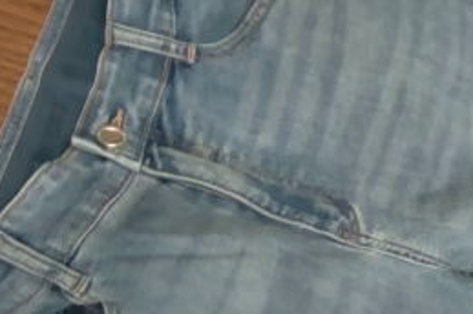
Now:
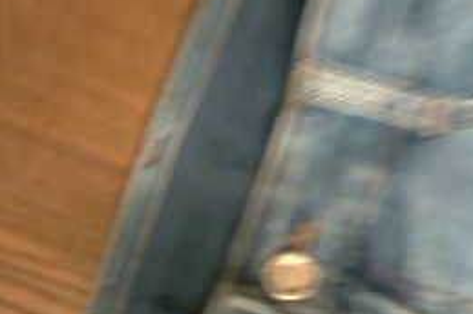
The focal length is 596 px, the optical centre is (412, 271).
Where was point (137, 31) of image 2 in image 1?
[20, 12]
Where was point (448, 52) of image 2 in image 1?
[193, 16]
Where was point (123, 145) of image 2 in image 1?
[13, 68]
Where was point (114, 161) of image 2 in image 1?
[8, 77]
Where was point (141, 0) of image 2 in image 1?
out of view
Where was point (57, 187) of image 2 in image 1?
out of view
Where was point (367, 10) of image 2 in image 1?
out of view
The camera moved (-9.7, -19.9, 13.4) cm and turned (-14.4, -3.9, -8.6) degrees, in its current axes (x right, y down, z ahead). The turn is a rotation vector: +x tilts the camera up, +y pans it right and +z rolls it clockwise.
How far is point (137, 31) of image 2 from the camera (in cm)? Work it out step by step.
In image 1: (20, 12)
Lens distortion: too large to triangulate
Depth by eye ≈ 18.1 cm
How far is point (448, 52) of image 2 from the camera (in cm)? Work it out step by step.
In image 1: (193, 16)
Lens distortion: small
Without the rotation = (193, 16) rotated by (14.4, 3.9, 8.6) degrees = (264, -212)
Parallax in y = -212 - 52 = -264 px
Pixels from centre = -212 - 271 = -483 px
Depth = (focal length * move down - pixels from centre * move ahead) / parallax = (596 * (-19.9) - (-483) * 13.4) / (-264) = (-11860.4 - (-6472.2)) / (-264) = -5388.2 / (-264) = 20.4 cm
